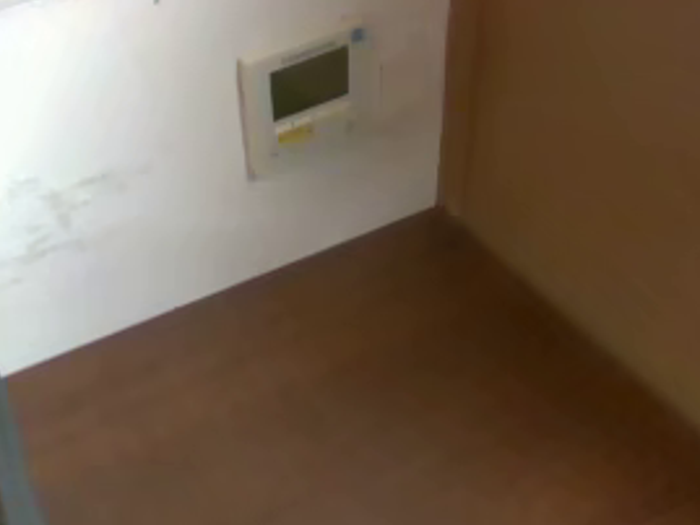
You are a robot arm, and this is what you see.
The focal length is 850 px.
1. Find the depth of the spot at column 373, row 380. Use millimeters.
811 millimeters or so.
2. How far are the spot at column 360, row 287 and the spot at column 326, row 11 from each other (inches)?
approx 11.2 inches
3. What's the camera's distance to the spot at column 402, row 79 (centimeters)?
Somewhere near 86.1 centimeters.
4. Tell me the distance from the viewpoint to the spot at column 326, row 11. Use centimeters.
The camera is 76.7 centimeters from the spot at column 326, row 11.
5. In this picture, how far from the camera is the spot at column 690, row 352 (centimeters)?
The depth is 76.0 centimeters.
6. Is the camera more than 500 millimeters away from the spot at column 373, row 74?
Yes
